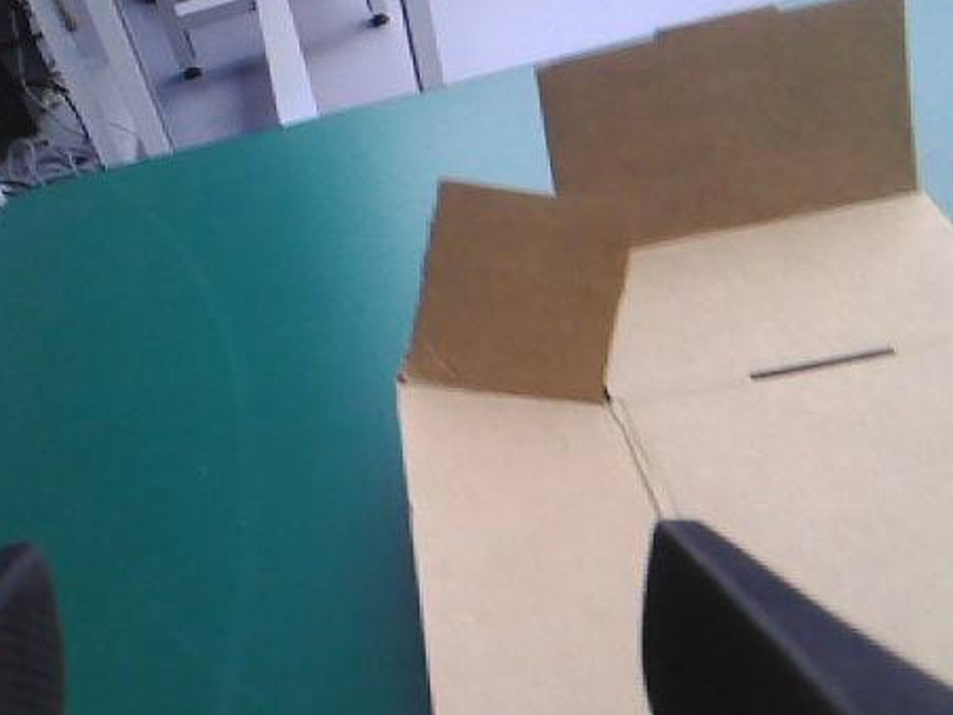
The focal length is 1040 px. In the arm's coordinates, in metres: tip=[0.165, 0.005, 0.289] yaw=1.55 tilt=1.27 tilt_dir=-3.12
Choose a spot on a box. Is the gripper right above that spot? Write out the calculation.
Box: at (741, 334)
Where the gripper would land: below the image
Error right in the image ≈ 0.156 m
Error up in the image ≈ 0.304 m
Image right, in the arm's axes = (cos(yaw), sin(yaw)) = (cos(1.55), sin(1.55)) = (0.021, 1.000)
Image up, in the arm's axes = (-sin(yaw), cos(yaw)) = (-1.000, 0.021)
Move = error right × image right + error up × image up = 0.156 × (0.021, 1.000) + 0.304 × (-1.000, 0.021) = (-0.301, 0.162) m
Goal = tip + move = (0.165, 0.005) + (-0.301, 0.162) = (-0.136, 0.167) m
Length of the move = √((-0.301)² + 0.162²) = 0.342 m
Lined up (within 0.02 m)? 0.342 ≥ 0.02, so no
